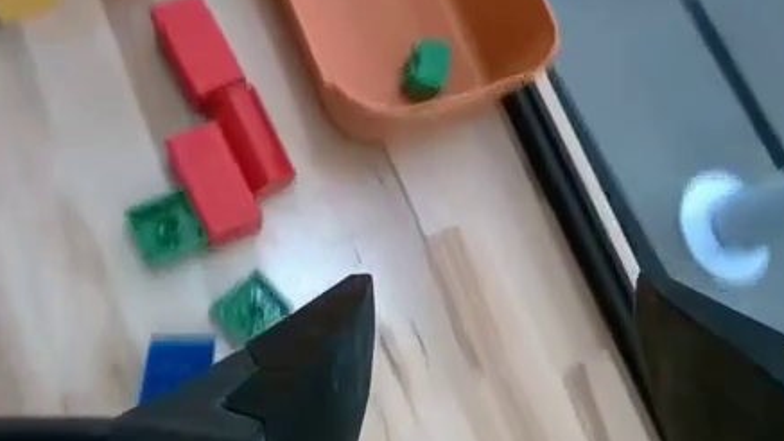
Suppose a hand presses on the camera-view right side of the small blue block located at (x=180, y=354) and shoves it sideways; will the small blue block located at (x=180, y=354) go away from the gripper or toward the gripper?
away from the gripper
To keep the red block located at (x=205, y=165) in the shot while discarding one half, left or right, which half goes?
right
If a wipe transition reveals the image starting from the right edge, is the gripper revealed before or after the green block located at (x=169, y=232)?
before
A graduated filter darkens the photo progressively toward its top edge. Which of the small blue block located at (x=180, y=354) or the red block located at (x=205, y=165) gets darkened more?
the red block
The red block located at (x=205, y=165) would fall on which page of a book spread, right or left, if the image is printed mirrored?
right
